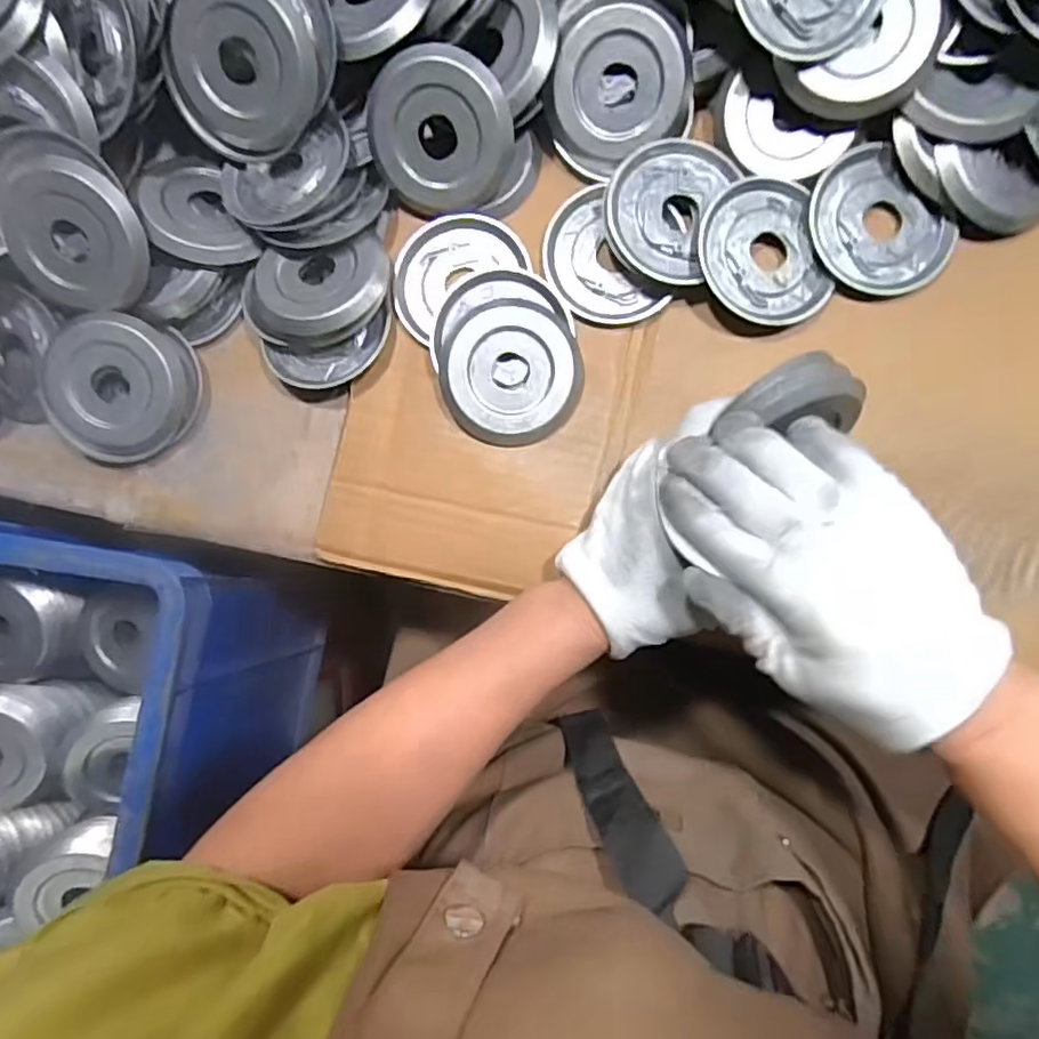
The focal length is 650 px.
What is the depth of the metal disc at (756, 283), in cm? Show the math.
Endpoints: (764, 178), (764, 328)
True size ≈ 8.8 cm
Size in the image = 328 − 178 = 150 px
Depth = focal length × true size ÷ size in the image = 650 × 8.8 ÷ 150 = 38.1 cm
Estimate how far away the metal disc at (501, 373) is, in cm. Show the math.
Endpoints: (512, 300), (512, 447)
True size ≈ 8.9 cm
Size in the image = 447 − 300 = 147 px
Depth = focal length × true size ÷ size in the image = 650 × 8.9 ÷ 147 = 39.4 cm
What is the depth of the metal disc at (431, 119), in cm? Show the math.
Endpoints: (436, 42), (436, 216)
True size ≈ 10.1 cm
Size in the image = 216 − 42 = 174 px
Depth = focal length × true size ÷ size in the image = 650 × 10.1 ÷ 174 = 37.7 cm
